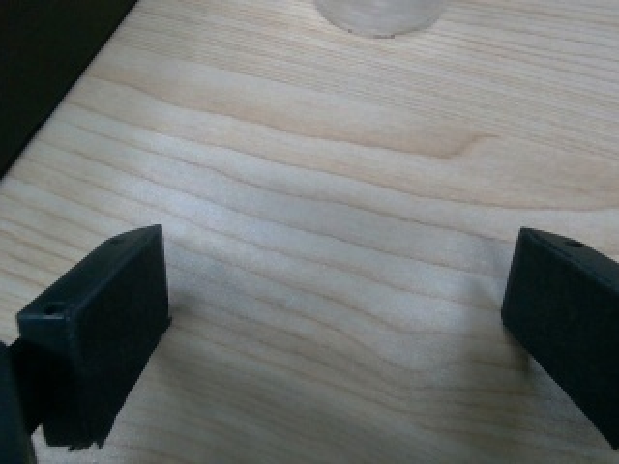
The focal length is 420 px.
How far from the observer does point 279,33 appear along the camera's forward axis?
0.146 metres

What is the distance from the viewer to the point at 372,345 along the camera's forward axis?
0.321 feet

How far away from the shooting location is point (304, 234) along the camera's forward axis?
110 millimetres

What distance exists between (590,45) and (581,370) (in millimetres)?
125

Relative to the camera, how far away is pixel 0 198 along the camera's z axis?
11.3cm

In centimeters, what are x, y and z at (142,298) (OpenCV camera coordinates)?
(-3.1, 1.2, 7.7)

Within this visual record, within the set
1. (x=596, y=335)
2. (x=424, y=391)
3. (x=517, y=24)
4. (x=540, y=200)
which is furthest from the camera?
(x=517, y=24)

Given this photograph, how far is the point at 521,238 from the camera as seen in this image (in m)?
0.085

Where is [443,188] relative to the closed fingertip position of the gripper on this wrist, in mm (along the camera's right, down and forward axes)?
(33, -18, 5)

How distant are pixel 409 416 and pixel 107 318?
65 millimetres

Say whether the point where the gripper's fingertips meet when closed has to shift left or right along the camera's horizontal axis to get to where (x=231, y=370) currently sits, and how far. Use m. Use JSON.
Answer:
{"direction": "left", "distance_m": 0.022}

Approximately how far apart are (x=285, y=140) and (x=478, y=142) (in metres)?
0.057

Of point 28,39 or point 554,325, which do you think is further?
point 28,39

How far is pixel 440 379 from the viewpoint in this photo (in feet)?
0.311

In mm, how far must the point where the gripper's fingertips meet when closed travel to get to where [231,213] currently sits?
28

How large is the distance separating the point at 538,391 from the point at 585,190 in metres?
0.059

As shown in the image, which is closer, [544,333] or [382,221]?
[544,333]

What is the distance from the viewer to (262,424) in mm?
89

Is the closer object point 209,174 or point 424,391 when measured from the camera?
point 424,391

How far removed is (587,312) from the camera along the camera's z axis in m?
0.070

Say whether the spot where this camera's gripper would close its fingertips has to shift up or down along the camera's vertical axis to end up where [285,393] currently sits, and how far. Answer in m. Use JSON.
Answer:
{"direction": "down", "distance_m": 0.029}

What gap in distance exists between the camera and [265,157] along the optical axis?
12.1 centimetres

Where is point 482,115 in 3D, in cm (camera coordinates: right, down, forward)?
(5.3, -3.6, 13.0)

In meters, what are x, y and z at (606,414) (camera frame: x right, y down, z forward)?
(0.046, 0.029, 0.067)

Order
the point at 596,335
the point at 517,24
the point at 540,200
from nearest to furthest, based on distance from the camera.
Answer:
the point at 596,335 → the point at 540,200 → the point at 517,24

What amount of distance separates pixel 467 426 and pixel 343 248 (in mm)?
48
